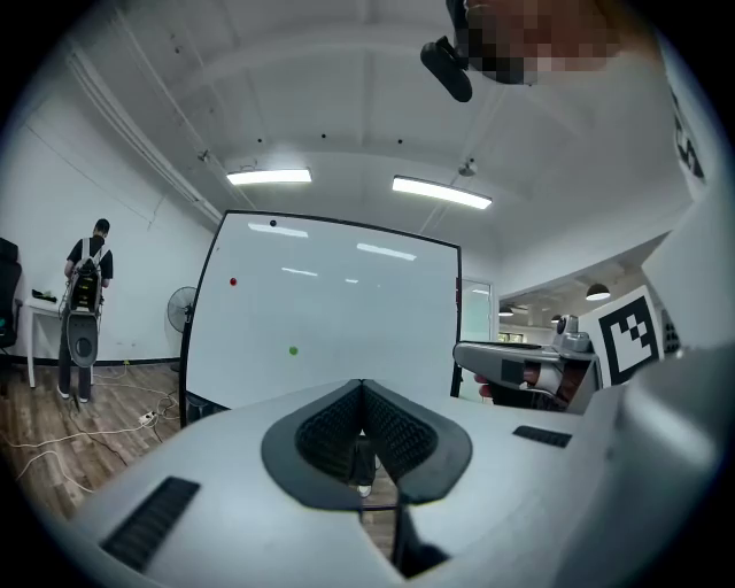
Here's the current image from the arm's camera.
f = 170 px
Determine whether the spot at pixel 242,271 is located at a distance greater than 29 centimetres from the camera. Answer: Yes.
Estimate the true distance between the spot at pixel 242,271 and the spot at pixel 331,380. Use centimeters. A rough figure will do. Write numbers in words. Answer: Fifty-six centimetres.
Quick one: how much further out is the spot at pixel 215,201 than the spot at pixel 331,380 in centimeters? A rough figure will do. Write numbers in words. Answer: One hundred seventy-one centimetres.
